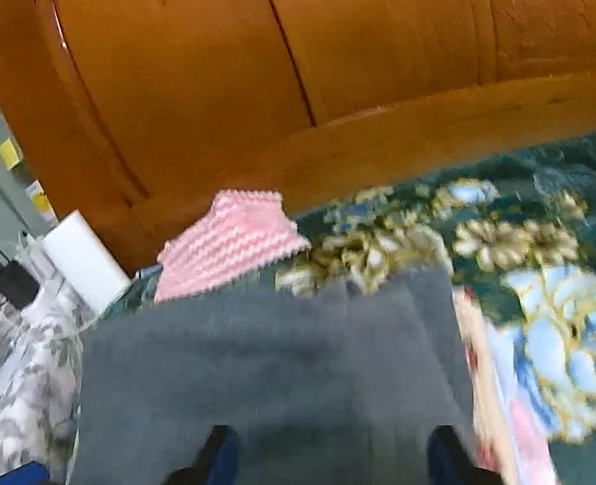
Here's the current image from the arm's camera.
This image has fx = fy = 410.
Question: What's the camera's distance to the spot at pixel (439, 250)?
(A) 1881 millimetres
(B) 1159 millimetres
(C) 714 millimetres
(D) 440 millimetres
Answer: D

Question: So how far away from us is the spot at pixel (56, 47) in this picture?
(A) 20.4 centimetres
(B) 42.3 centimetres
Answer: B

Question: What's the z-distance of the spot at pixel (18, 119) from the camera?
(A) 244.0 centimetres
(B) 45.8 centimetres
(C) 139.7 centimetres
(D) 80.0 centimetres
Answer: B

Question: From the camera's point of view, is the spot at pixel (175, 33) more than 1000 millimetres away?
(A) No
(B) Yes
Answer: A

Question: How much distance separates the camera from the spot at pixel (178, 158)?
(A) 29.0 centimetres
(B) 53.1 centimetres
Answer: B

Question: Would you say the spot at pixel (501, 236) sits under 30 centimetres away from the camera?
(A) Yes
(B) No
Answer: B

